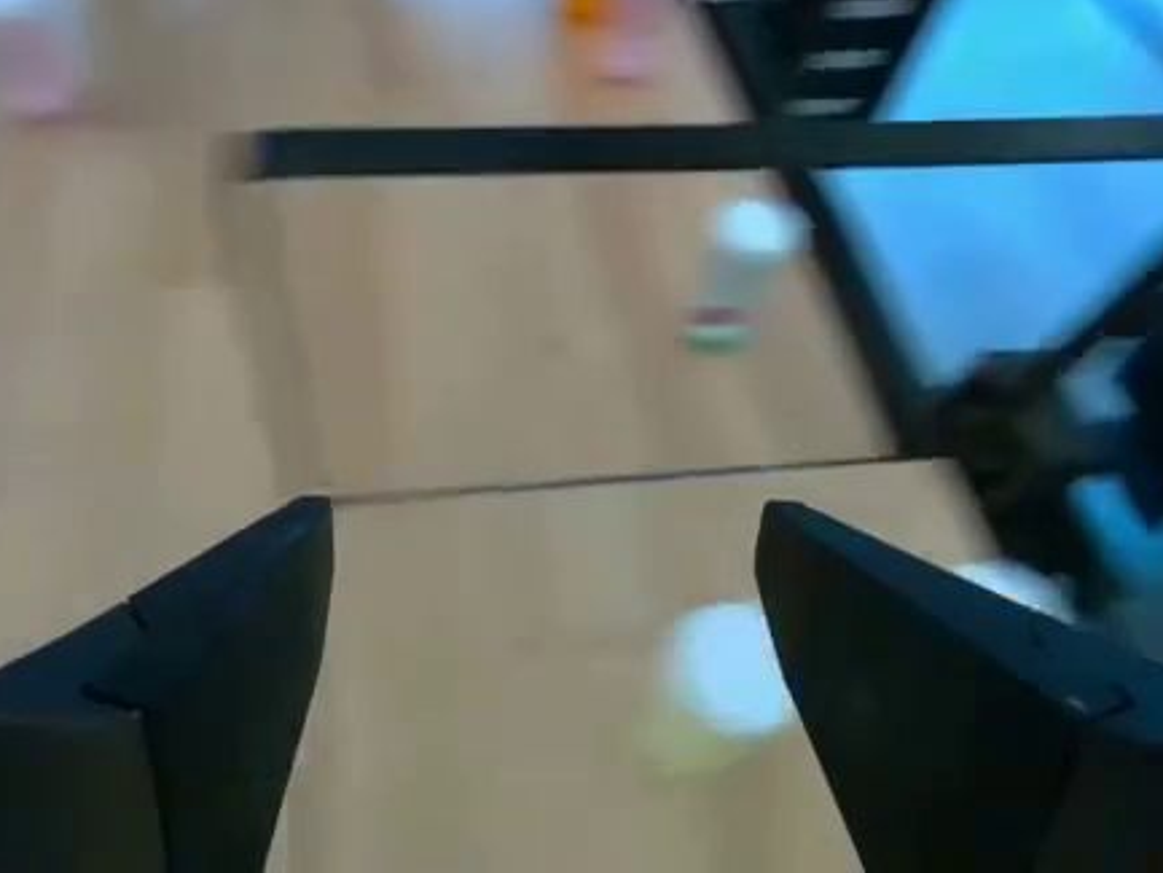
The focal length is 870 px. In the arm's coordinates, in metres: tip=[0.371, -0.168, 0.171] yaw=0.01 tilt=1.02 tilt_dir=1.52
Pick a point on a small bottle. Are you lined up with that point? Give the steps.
Small bottle: pixel (756, 232)
Spot straight below the gripper: (461, 805)
Gap right in the picture ≈ 0.102 m
Gap up in the picture ≈ 0.182 m
Picture right, in the arm's axes = (cos(yaw), sin(yaw)) = (cos(0.01), sin(0.01)) = (1.000, 0.010)
Picture up, in the arm's axes = (-sin(yaw), cos(yaw)) = (-0.010, 1.000)
Move = gap right · picture right + gap up · picture up = 0.102 · (1.000, 0.010) + 0.182 · (-0.010, 1.000) = (0.100, 0.183) m
Goal = tip + move = (0.371, -0.168) + (0.100, 0.183) = (0.471, 0.015) m
Distance to move = √(0.100² + 0.183²) = 0.209 m
Lined up (within 0.02 m)? 0.209 ≥ 0.02, so no
